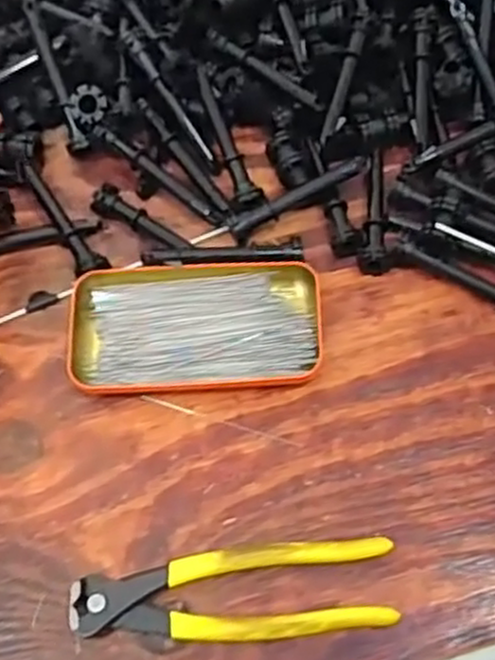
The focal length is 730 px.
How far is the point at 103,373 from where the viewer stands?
428mm

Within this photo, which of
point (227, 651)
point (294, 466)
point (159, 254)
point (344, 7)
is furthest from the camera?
point (344, 7)

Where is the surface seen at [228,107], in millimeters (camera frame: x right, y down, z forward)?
(-11, -142, 499)

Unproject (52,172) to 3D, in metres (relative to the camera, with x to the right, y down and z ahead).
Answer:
(-0.127, -0.102, 0.519)

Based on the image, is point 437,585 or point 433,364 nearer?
point 437,585

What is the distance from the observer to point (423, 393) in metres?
0.422

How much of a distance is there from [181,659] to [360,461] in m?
0.143

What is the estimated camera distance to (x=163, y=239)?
0.476 meters

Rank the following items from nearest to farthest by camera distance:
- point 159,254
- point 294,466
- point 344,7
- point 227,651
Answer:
point 227,651, point 294,466, point 159,254, point 344,7

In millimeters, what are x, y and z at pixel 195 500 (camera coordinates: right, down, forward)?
(-29, 96, 406)

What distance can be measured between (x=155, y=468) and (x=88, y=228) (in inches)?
6.53

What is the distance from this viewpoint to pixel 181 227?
0.486 m

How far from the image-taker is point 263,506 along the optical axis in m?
0.401

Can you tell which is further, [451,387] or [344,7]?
[344,7]

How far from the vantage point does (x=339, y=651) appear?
1.193 feet

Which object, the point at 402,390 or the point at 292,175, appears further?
the point at 292,175

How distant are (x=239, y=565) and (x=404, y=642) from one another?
3.78 inches

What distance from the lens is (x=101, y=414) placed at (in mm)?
434

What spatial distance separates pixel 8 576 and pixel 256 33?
379 mm

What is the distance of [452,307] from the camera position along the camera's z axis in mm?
446

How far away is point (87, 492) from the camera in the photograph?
1.357 ft

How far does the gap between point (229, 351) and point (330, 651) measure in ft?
0.584

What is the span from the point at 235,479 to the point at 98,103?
252mm
